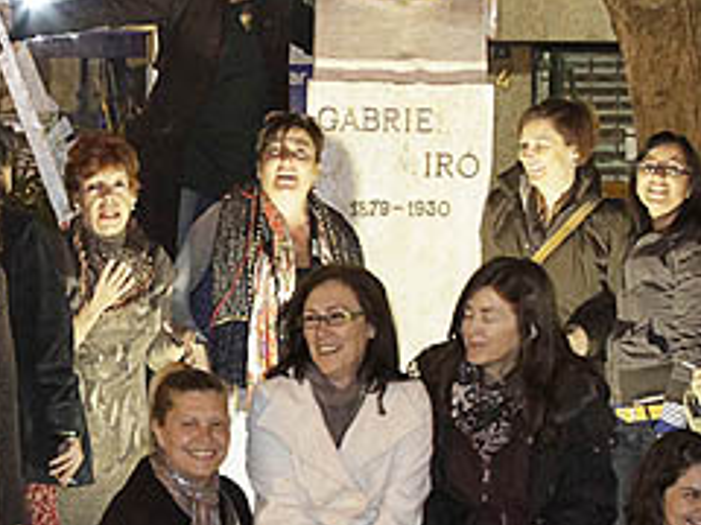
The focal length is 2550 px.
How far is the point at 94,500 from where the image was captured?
28.8ft

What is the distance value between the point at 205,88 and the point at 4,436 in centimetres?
151

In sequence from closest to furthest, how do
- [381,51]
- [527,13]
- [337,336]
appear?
[337,336] → [381,51] → [527,13]

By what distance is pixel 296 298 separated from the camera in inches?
264

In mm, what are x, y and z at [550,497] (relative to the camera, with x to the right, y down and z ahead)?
(525, 617, 6694)

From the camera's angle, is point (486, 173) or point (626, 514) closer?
point (626, 514)

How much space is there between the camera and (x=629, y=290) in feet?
26.7

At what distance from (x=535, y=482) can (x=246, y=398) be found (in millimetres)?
1387

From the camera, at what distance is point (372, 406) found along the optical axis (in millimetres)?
6631

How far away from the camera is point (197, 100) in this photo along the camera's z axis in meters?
8.30

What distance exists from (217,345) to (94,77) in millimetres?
13210

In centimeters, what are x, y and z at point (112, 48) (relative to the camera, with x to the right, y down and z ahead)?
(-192, -173, 2060)

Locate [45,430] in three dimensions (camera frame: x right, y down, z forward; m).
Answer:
(-0.93, 0.51, 7.70)

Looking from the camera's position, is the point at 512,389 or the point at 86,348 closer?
the point at 512,389

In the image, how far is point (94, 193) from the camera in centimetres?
798

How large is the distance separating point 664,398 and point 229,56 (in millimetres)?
1784

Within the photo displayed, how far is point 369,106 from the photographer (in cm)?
790

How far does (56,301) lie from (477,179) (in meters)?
1.37

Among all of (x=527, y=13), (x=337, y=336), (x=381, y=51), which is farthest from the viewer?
(x=527, y=13)

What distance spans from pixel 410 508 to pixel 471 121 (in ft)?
5.65

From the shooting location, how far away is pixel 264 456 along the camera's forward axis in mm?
6638

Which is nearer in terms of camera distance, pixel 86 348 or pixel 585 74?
pixel 86 348

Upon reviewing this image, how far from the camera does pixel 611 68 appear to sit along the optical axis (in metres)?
21.5
